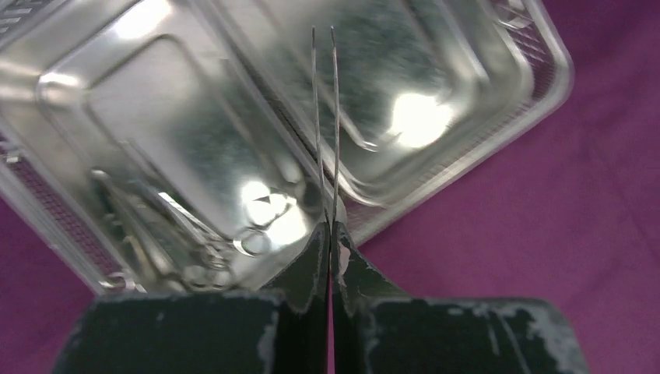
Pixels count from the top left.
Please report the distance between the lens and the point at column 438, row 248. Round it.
0.31 m

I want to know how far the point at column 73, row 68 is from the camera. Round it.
0.26 m

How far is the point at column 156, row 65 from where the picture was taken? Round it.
0.26 m

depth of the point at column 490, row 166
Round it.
0.30 m

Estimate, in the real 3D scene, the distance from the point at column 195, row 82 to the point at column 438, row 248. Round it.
0.25 m

